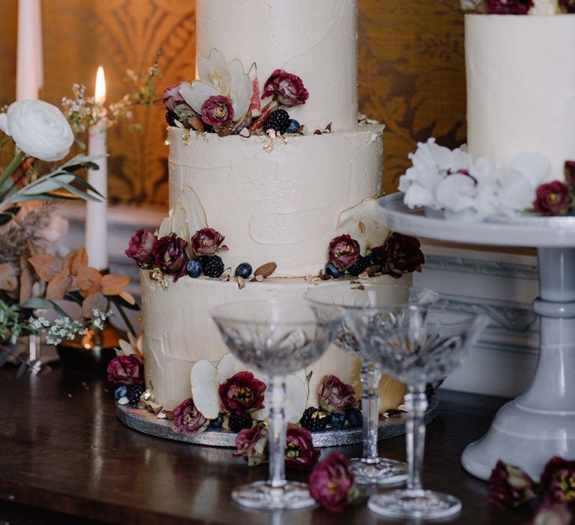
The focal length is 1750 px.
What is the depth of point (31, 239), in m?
1.678
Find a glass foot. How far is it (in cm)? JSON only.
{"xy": [415, 505], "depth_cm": 127.6}
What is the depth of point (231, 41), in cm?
143.7
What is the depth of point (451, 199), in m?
1.259
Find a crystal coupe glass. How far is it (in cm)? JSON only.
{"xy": [415, 366], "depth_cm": 125.4}
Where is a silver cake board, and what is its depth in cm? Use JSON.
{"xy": [228, 438], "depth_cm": 142.7}
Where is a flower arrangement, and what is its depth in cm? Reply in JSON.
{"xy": [234, 100], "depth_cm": 141.2}
